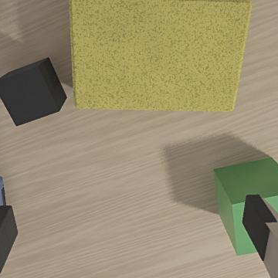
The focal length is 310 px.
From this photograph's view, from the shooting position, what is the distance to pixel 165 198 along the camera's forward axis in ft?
0.871

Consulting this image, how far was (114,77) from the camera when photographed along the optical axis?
18.4 cm

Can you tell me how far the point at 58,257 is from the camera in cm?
28.8

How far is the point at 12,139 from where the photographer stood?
23.6cm

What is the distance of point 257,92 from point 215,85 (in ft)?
0.190

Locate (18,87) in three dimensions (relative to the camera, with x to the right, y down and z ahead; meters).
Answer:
(-0.074, -0.031, 0.189)

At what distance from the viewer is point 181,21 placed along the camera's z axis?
17.3 centimetres

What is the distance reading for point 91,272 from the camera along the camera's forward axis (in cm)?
29.7

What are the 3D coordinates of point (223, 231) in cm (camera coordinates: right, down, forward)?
(7.7, 8.4, 28.3)

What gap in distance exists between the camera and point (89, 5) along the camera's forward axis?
167 mm

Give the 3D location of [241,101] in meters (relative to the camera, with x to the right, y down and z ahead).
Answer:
(0.076, -0.028, 0.232)

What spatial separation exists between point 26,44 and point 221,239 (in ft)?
0.762

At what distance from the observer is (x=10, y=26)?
0.665 feet

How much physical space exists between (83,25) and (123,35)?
2.3 centimetres

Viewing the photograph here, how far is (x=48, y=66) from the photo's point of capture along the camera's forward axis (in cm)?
20.4
